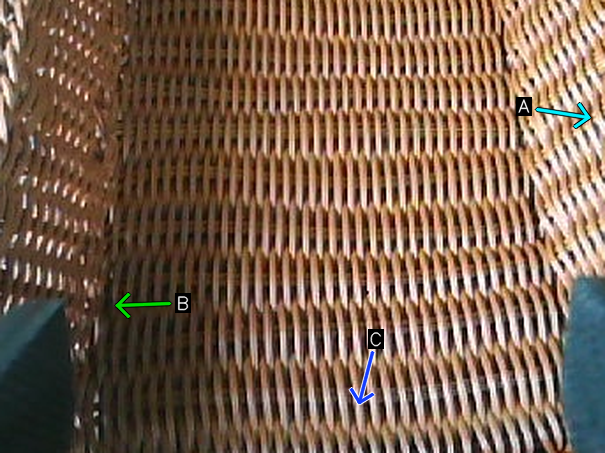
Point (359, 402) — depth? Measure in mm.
305mm
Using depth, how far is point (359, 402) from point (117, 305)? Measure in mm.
93mm
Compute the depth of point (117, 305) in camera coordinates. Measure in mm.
321mm
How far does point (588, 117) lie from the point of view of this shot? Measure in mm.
324mm
